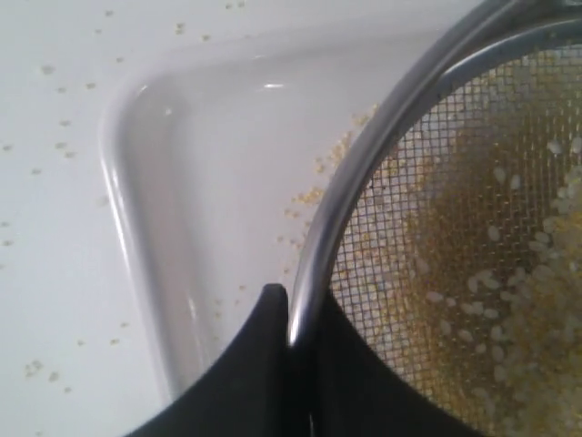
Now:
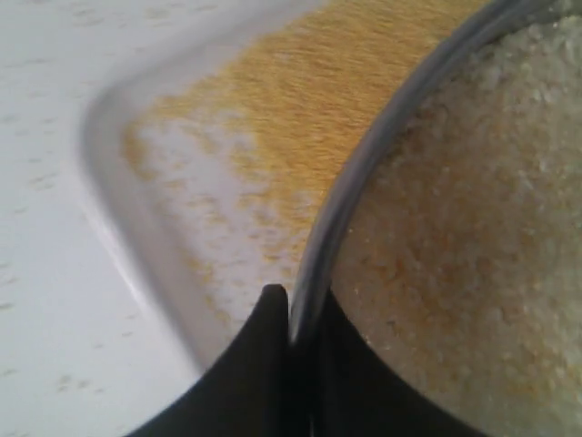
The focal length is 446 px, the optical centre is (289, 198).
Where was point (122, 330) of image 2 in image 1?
[109, 333]
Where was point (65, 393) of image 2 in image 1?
[31, 382]
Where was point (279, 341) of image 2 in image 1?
on the gripper
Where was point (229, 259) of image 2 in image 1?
[245, 290]
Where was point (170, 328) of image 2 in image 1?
[161, 346]
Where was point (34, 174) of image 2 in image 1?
[63, 139]
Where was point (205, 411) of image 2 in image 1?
on the gripper
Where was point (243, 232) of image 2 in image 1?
[269, 265]
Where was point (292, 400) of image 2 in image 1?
on the gripper
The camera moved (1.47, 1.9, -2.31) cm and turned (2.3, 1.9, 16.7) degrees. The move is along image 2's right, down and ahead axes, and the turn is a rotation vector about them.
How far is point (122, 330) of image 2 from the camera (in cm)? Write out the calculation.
In image 1: (109, 333)
Lens distortion: small
Corrected for the turn = (109, 333) rotated by (-2.3, -1.9, -16.7) degrees = (139, 404)
Parallax in y = 404 − 330 = 74 px
Pixels from centre = 404 − 198 = 206 px
Depth = (focal length × move down − pixels from centre × move ahead) ÷ parallax = (446 × 1.9 − 206 × (-2.31)) ÷ 74 = (847.4 − (-475.86)) ÷ 74 = 1323.26 ÷ 74 = 17.9 cm
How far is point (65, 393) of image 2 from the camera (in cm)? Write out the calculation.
In image 1: (31, 382)
Lens distortion: small
Corrected for the turn = (31, 382) rotated by (-2.3, -1.9, -16.7) degrees = (75, 478)
Parallax in y = 478 − 393 = 85 px
Pixels from centre = 478 − 198 = 280 px
Depth = (focal length × move down − pixels from centre × move ahead) ÷ parallax = (446 × 1.9 − 280 × (-2.31)) ÷ 85 = (847.4 − (-646.8)) ÷ 85 = 1494.2 ÷ 85 = 17.6 cm
